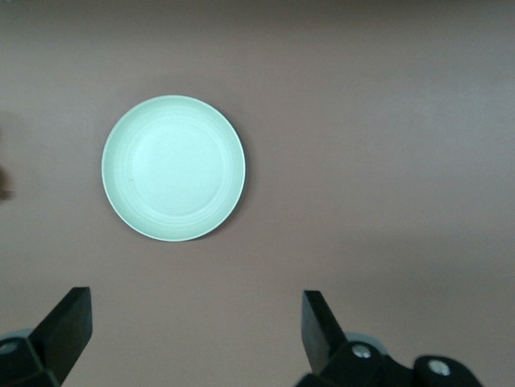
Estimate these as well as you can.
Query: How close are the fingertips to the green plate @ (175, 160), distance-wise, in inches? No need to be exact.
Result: 17in.
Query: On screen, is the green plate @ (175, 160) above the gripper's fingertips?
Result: Yes.
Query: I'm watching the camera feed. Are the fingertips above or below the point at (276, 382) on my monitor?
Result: Above.
